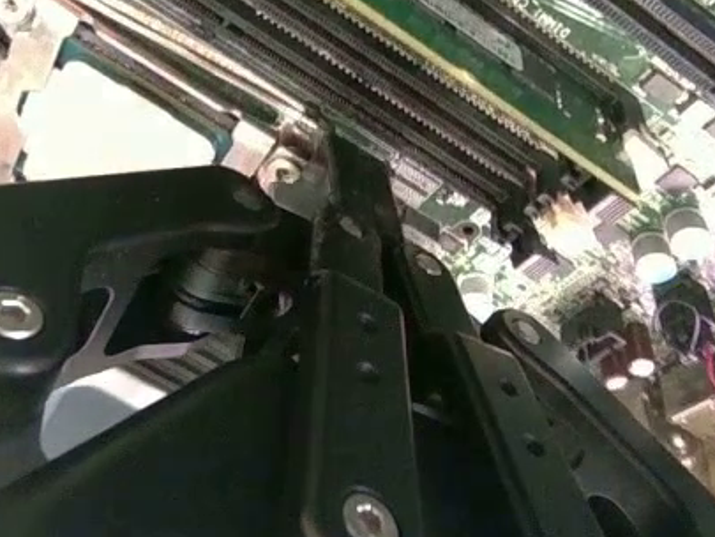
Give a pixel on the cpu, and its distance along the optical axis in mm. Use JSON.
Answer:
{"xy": [106, 126], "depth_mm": 156}

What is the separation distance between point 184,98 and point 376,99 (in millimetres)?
43

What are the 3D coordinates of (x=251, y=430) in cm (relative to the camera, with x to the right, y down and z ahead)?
(-1.2, 1.8, 7.8)

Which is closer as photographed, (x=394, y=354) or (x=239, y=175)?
(x=394, y=354)

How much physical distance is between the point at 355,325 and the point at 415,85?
0.068m

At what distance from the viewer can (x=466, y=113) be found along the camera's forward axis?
0.477 ft

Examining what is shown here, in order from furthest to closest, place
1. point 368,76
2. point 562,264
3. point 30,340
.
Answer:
point 562,264
point 368,76
point 30,340

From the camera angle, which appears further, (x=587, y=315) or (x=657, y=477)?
(x=587, y=315)

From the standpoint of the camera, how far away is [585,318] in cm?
18.3

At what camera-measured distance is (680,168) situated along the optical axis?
5.91 inches

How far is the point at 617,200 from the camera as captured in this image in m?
0.136

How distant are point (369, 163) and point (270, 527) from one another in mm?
97

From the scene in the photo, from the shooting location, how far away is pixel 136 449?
0.069m

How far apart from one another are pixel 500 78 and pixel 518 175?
42 mm

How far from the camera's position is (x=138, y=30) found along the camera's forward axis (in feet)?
0.466

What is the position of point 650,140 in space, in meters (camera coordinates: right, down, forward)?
(0.054, -0.024, 0.133)

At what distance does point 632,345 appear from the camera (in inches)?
7.03

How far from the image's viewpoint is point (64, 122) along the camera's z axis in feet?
0.514
